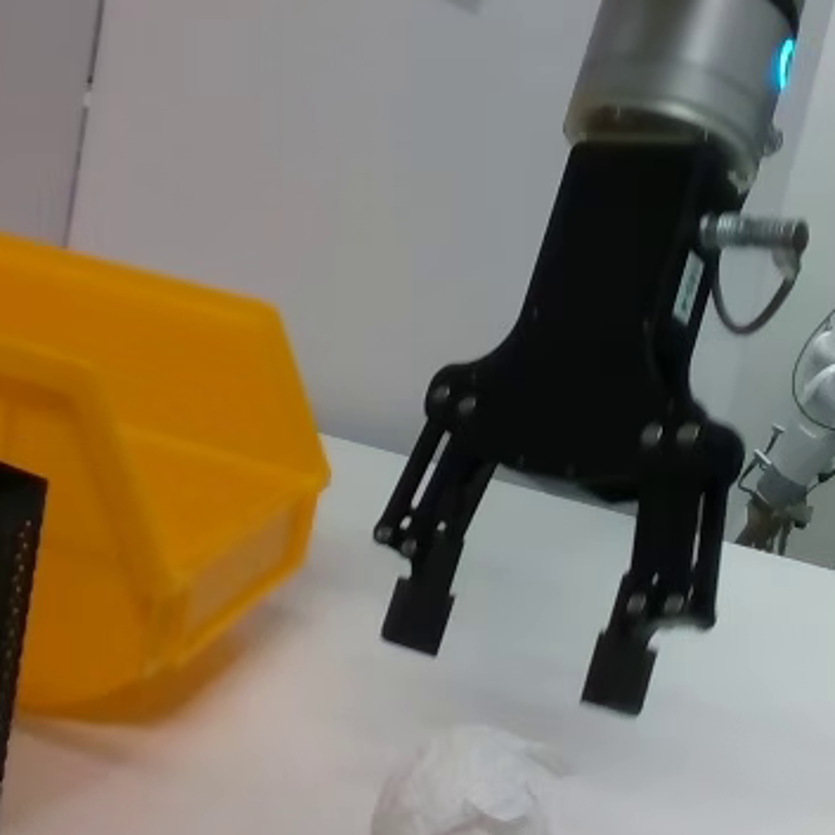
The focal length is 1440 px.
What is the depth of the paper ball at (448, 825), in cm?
37.4
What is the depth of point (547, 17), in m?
0.806
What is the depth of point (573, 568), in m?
0.699
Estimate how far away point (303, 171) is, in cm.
84.1
